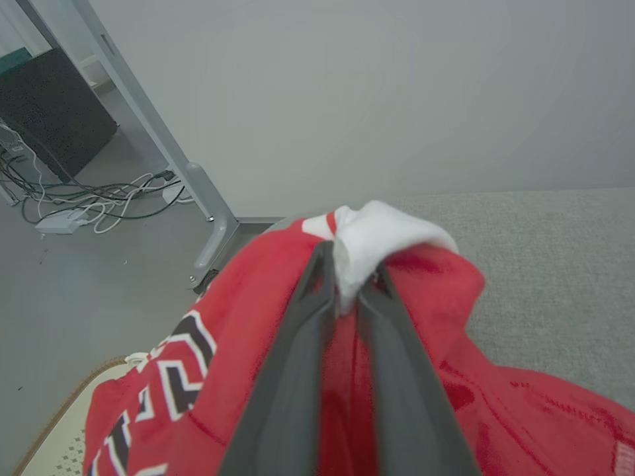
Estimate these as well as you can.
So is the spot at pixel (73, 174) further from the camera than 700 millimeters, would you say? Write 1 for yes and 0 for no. 1
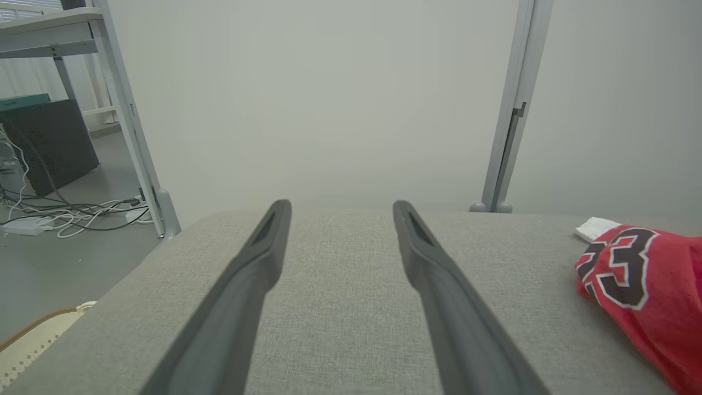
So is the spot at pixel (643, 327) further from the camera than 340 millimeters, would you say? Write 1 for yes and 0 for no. 0
